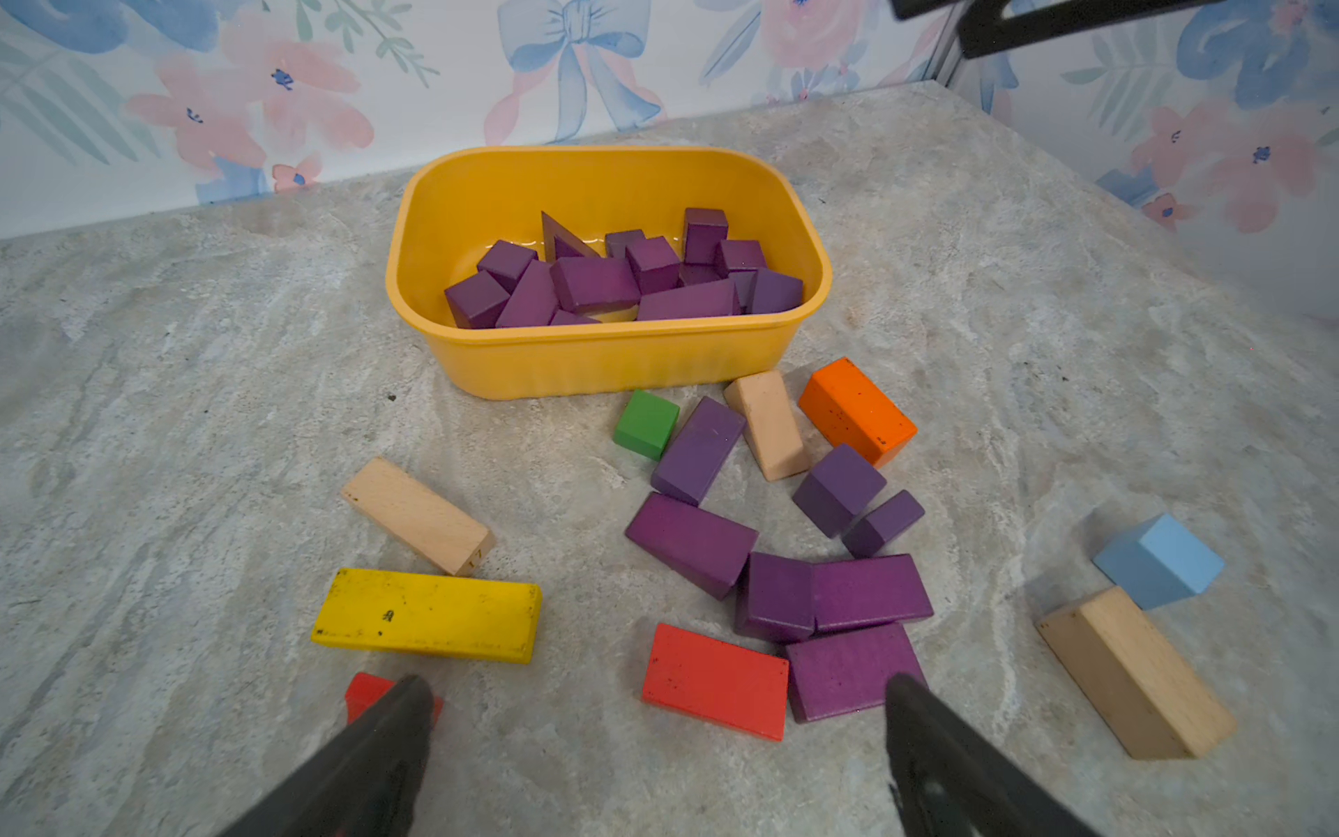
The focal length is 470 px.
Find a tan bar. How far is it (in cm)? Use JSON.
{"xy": [768, 423], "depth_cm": 27.5}
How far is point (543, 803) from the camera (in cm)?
18.5
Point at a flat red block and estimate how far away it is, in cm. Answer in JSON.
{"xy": [713, 681], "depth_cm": 20.0}
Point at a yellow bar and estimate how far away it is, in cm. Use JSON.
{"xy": [427, 615], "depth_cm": 20.3}
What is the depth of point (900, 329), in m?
0.346
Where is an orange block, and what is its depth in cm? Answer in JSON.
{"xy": [856, 413], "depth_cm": 26.5}
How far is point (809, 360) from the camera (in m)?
0.323
